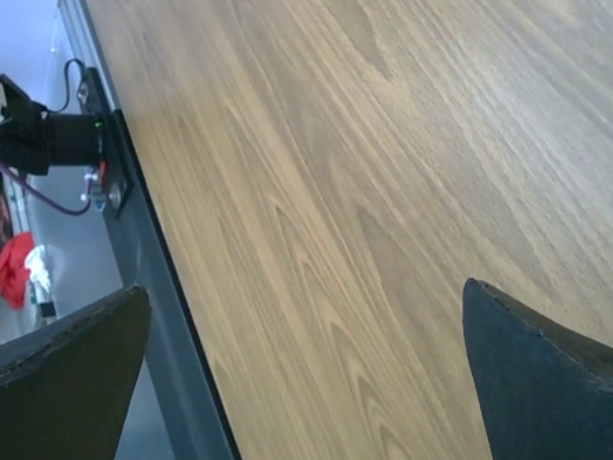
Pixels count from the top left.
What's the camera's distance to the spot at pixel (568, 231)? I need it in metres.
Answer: 0.204
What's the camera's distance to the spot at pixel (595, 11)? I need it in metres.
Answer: 0.188
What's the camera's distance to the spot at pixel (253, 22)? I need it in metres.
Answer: 0.375
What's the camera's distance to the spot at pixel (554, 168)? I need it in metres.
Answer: 0.207
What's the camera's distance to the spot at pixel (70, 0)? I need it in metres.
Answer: 0.749
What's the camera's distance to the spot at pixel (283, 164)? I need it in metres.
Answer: 0.361
